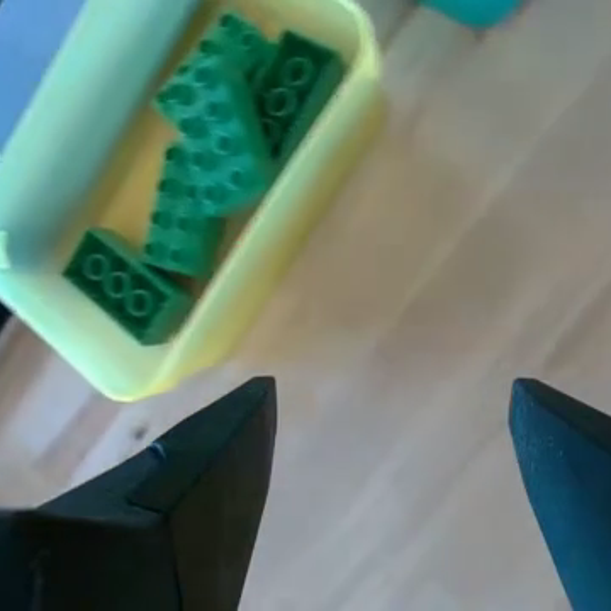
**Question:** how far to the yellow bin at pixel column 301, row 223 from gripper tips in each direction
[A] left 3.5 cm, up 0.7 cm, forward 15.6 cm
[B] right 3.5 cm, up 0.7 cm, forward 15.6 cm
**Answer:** A

